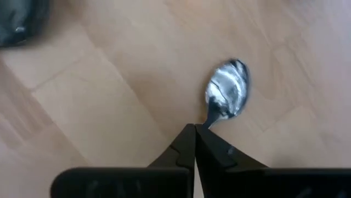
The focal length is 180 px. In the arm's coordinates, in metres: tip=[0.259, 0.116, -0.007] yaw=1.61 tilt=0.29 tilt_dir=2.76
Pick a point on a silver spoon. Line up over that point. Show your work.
Silver spoon: at (228, 90)
Going straight down, the gripper lands at: (193, 129)
Gap right in the picture ≈ 0.018 m
Gap up in the picture ≈ 0.024 m
Picture right, in the arm's axes = (cos(yaw), sin(yaw)) = (cos(1.61), sin(1.61)) = (-0.039, 0.999)
Picture up, in the arm's axes = (-sin(yaw), cos(yaw)) = (-0.999, -0.039)
Move = gap right * picture right + gap up * picture up = 0.018 * (-0.039, 0.999) + 0.024 * (-0.999, -0.039) = (-0.025, 0.017) m
New position = tip + move = (0.259, 0.116) + (-0.025, 0.017) = (0.234, 0.133) m
Length of the move = sqrt((-0.025)^2 + 0.017^2) = 0.030 m
Already lined up (within 0.02 m)? 0.030 >= 0.02, so no
